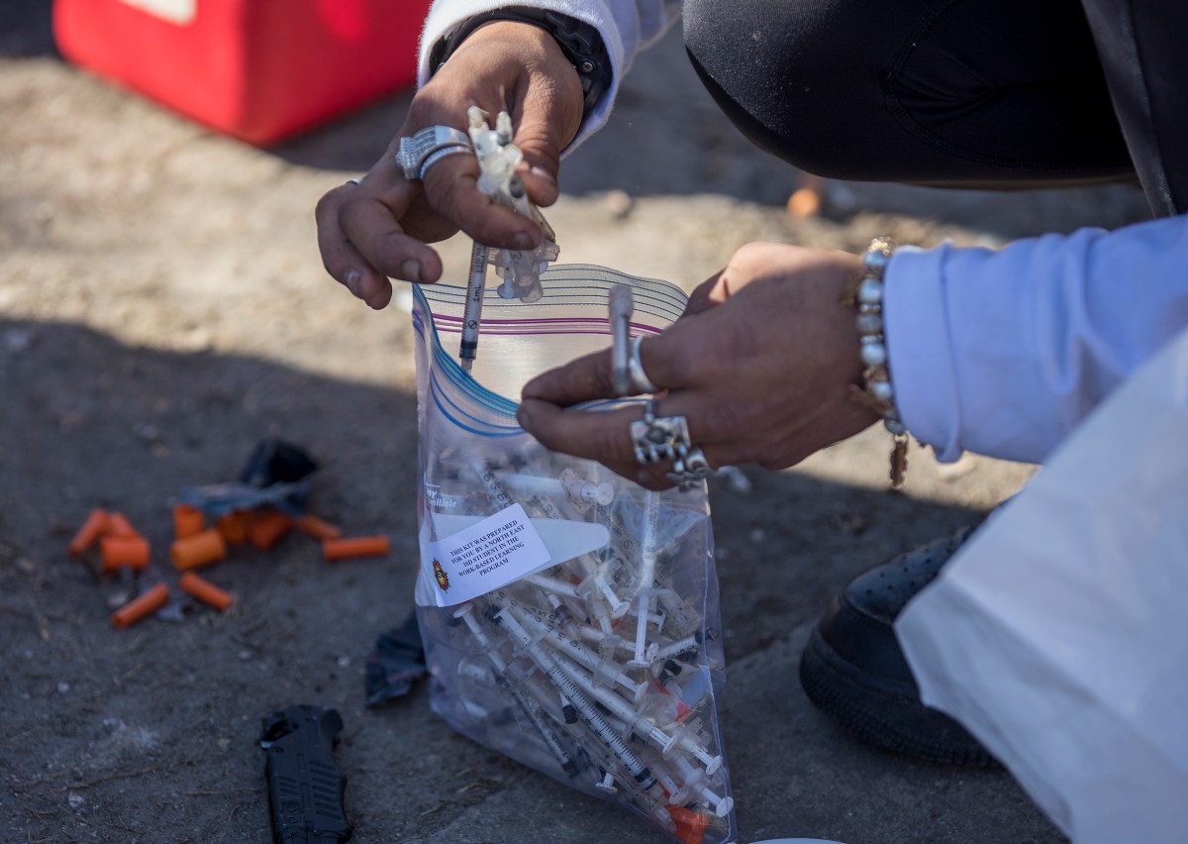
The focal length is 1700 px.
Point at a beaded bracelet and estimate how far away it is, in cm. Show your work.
Position in the image: (877, 350)
Endpoints: (872, 240), (893, 487)
Size in pixels = √((893 - 872)² + (487 - 240)²) = 248 px
Real size ≈ 9.2 cm
Distance = focal length × real size / size in pixels = 1700 × 9.2 / 248 = 63.1 cm
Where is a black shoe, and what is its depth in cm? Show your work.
Position in the image: (879, 664)
Endpoints: (867, 573), (901, 751)
Size in pixels = √((901 - 867)² + (751 - 573)²) = 181 px
Real size ≈ 8.4 cm
Distance = focal length × real size / size in pixels = 1700 × 8.4 / 181 = 78.9 cm
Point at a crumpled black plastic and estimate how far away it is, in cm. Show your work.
Position in the image: (260, 482)
Endpoints: (183, 501), (316, 465)
Size in pixels = √((316 - 183)² + (501 - 465)²) = 138 px
Real size ≈ 7.7 cm
Distance = focal length × real size / size in pixels = 1700 × 7.7 / 138 = 94.9 cm
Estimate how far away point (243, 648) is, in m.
0.860
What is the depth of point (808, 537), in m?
0.953
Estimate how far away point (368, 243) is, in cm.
69.9
